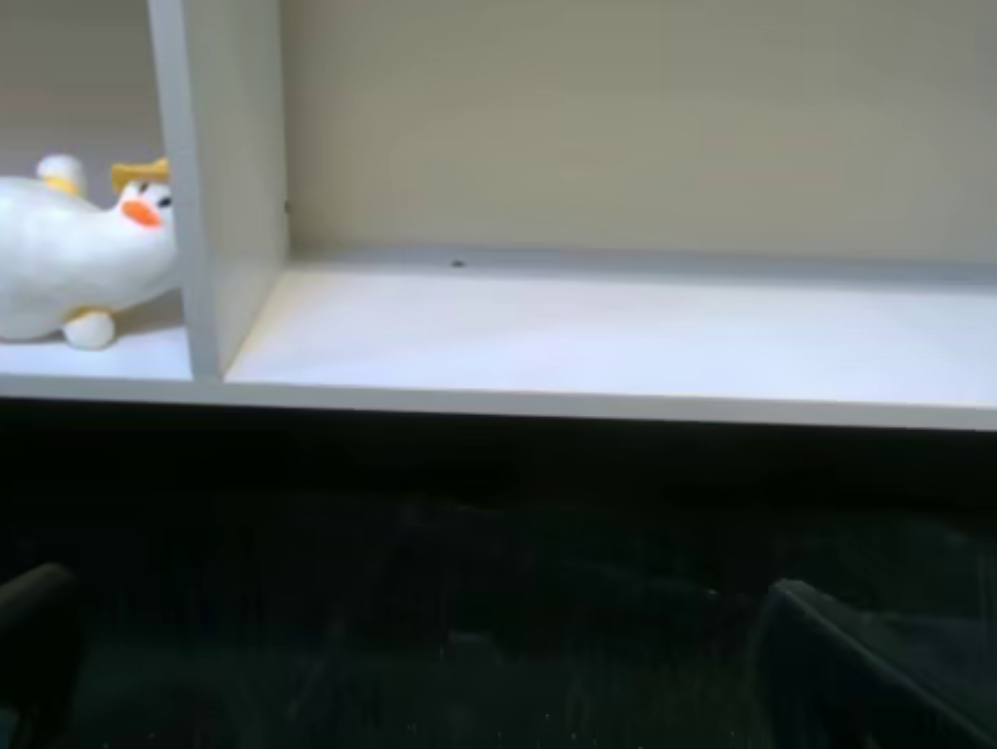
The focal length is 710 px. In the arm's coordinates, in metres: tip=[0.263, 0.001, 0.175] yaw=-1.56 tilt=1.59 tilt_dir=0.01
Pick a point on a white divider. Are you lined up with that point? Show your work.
White divider: at (219, 167)
Spot straight below the gripper: below the image
Error right in the image ~ -0.092 m
Error up in the image ~ 0.231 m
Image right, in the arm's axes = (cos(yaw), sin(yaw)) = (cos(-1.56), sin(-1.56)) = (0.011, -1.000)
Image up, in the arm's axes = (-sin(yaw), cos(yaw)) = (1.000, 0.011)
Move = error right * image right + error up * image up = -0.092 * (0.011, -1.000) + 0.231 * (1.000, 0.011) = (0.230, 0.095) m
Target = tip + move = (0.263, 0.001) + (0.230, 0.095) = (0.493, 0.096) m
Length of the move = sqrt(0.230**2 + 0.095**2) = 0.249 m
Lined up (within 0.02 m)? 0.249 >= 0.02, so no
